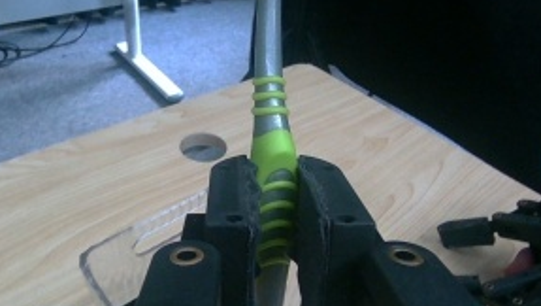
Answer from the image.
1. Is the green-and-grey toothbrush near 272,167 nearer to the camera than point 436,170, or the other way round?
The green-and-grey toothbrush near 272,167.
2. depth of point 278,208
10.2 centimeters.
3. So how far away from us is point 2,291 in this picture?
27.0 centimeters.
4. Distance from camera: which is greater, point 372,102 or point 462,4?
Point 462,4.
